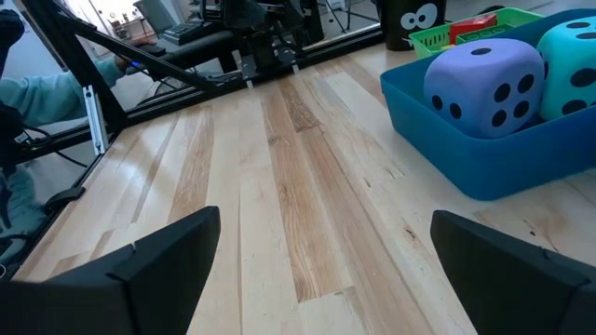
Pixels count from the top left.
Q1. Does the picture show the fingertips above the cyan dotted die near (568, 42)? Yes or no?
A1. No

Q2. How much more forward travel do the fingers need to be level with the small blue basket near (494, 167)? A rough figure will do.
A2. 12 cm

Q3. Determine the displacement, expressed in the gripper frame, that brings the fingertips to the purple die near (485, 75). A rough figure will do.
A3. Right by 15 cm, up by 4 cm, forward by 18 cm

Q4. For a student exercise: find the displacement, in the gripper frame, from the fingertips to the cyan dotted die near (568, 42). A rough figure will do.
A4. Right by 22 cm, up by 7 cm, forward by 19 cm

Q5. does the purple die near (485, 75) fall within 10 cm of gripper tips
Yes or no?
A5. No

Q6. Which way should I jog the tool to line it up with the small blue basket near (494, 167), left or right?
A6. Right

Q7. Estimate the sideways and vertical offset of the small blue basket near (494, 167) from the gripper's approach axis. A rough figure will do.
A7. Right by 14 cm, down by 2 cm

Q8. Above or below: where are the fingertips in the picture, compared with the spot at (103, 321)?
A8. Above

